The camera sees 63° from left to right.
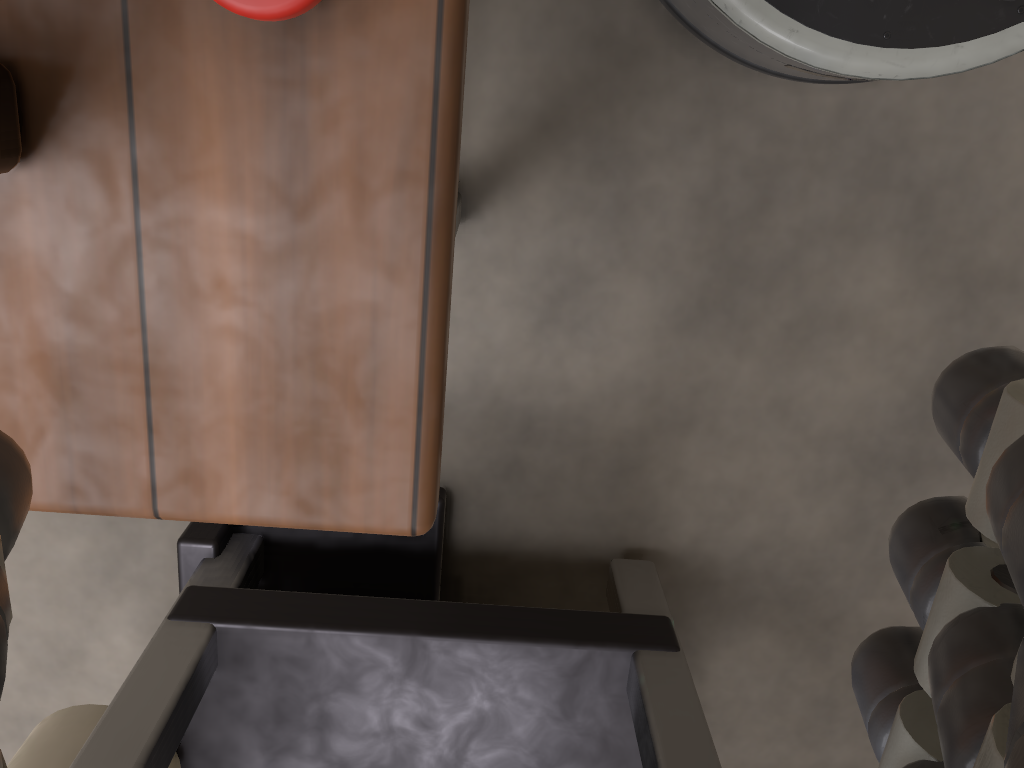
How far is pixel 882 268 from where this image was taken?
1192 mm

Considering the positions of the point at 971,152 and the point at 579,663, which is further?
the point at 971,152

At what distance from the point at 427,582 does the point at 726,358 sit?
0.564 meters

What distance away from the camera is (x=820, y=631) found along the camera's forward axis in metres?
1.390

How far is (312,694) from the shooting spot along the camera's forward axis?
3.540ft

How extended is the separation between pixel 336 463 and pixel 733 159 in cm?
91.2

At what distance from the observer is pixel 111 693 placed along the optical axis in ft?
4.630

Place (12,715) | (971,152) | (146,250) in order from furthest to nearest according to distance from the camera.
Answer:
(12,715)
(971,152)
(146,250)

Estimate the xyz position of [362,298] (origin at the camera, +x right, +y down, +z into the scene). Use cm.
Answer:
(-6.4, -3.7, 35.9)

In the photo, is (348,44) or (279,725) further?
(279,725)

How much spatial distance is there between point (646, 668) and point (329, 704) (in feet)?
1.341

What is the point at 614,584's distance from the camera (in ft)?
4.012

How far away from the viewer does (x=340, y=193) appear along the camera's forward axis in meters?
0.345

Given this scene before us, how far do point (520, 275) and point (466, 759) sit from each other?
660mm

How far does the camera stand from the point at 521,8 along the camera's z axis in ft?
3.526

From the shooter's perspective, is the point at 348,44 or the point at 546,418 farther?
the point at 546,418

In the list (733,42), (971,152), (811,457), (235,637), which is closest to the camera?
(733,42)

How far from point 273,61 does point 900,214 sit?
105.6 cm

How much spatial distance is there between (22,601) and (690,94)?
127.9 cm

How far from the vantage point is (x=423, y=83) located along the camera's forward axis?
0.331 meters

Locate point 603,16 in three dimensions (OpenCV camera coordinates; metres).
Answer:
(0.117, -0.471, 1.079)

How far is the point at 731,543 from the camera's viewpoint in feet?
4.376

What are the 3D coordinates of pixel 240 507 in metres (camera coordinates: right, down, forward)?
(-0.126, 0.057, 0.391)
